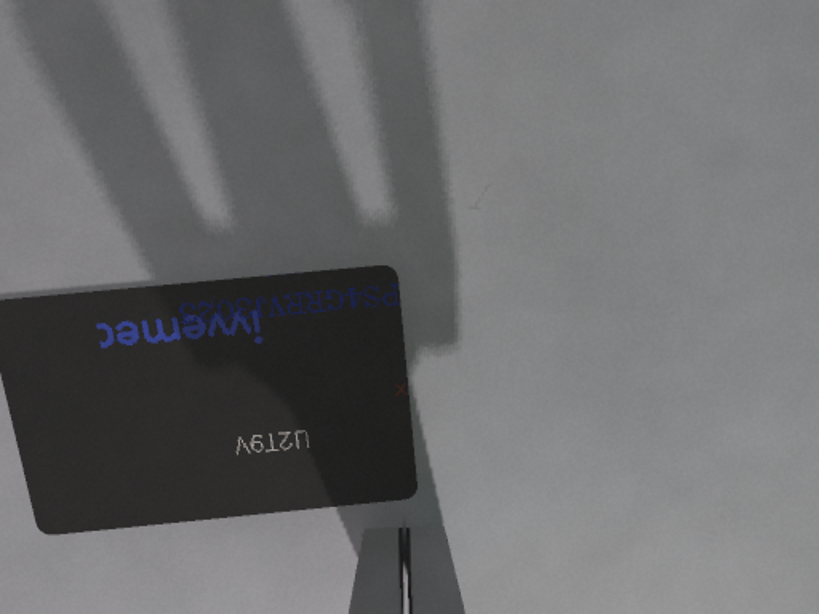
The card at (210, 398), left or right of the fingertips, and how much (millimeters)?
42 mm left

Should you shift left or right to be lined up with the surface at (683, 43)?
right

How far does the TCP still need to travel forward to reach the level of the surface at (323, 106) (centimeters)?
0.5 cm

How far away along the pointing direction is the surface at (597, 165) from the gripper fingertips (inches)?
0.2 in

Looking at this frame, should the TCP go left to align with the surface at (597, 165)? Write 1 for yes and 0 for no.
0

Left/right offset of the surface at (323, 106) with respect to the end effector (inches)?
0.6 in left

